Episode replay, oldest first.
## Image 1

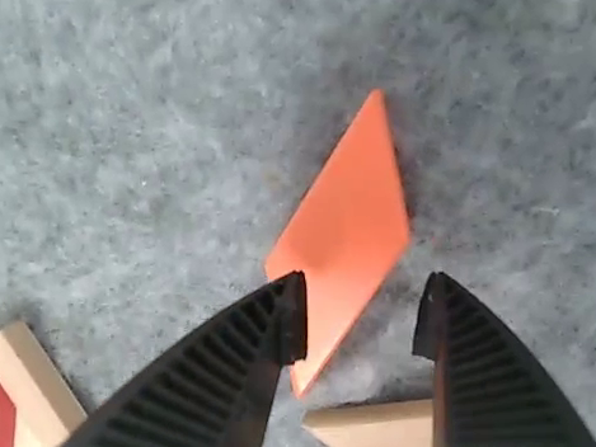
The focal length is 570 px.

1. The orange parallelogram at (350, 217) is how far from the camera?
13.4 cm.
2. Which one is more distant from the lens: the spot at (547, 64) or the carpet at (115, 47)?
The carpet at (115, 47).
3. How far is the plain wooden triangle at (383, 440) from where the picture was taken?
14.1 cm.
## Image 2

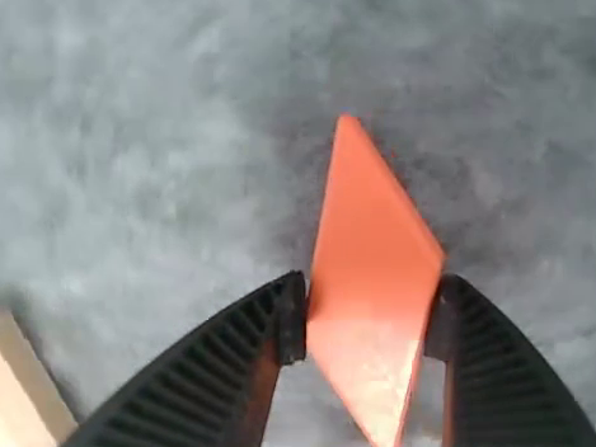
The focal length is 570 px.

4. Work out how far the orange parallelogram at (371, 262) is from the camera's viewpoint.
11.5 cm.
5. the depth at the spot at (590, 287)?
12.0 cm.
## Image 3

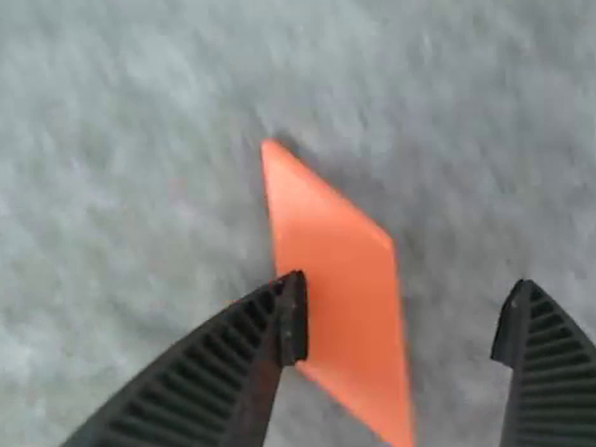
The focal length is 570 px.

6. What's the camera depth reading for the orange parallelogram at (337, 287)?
12.2 cm.
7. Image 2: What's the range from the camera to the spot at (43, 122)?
13.3 cm.
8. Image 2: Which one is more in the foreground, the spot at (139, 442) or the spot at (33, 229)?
The spot at (139, 442).
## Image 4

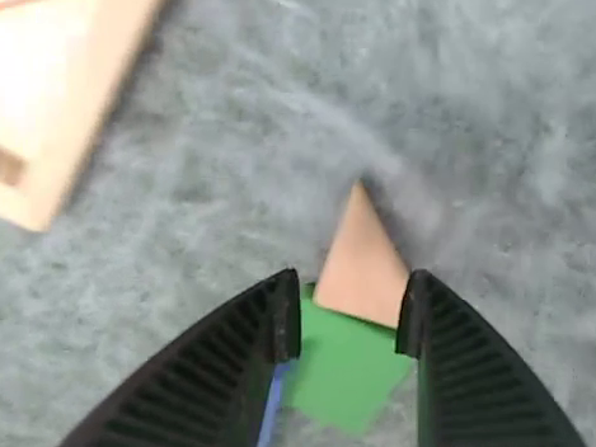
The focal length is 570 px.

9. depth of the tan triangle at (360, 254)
14.7 cm.
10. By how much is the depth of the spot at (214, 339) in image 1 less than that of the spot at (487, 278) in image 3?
3.3 cm.
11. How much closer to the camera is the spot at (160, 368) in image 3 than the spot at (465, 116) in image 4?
3.8 cm.
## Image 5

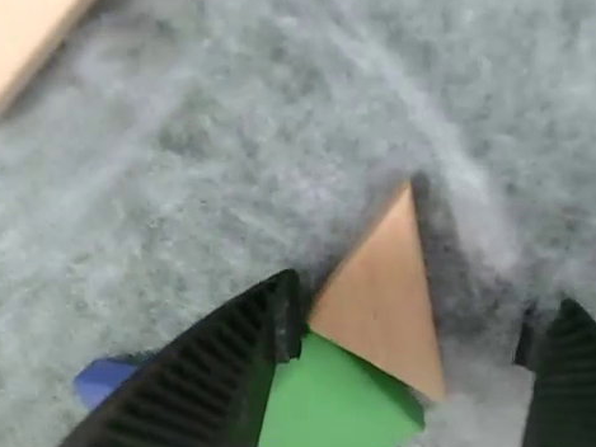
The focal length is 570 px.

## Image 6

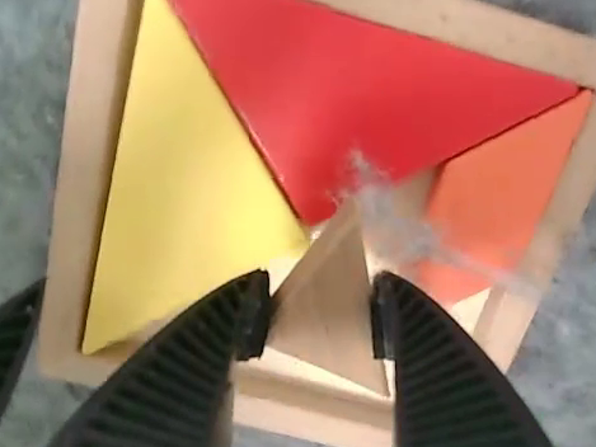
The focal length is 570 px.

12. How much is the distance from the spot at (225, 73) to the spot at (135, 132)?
2.7 cm.
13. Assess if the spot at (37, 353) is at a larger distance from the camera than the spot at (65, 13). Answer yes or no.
Yes.
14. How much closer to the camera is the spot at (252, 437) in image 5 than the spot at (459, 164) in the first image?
3.2 cm.
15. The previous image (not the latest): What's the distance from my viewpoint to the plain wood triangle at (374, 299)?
11.3 cm.
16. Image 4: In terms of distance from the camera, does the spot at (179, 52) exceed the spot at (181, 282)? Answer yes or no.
No.
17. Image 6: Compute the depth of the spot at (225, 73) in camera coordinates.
13.0 cm.
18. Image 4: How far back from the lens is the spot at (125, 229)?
15.9 cm.
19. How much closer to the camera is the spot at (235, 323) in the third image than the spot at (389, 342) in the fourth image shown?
4.8 cm.
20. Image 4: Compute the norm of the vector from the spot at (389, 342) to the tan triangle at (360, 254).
2.9 cm.
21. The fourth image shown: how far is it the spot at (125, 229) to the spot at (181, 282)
2.1 cm.
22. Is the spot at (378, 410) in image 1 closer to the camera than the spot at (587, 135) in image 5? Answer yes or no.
No.
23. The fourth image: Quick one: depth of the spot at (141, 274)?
16.6 cm.
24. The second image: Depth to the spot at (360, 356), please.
12.1 cm.
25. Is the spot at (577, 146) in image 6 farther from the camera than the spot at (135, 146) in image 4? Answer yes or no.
No.
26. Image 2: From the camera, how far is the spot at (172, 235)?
13.5 cm.
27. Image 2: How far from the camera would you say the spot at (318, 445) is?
14.4 cm.
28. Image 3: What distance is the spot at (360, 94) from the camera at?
12.9 cm.
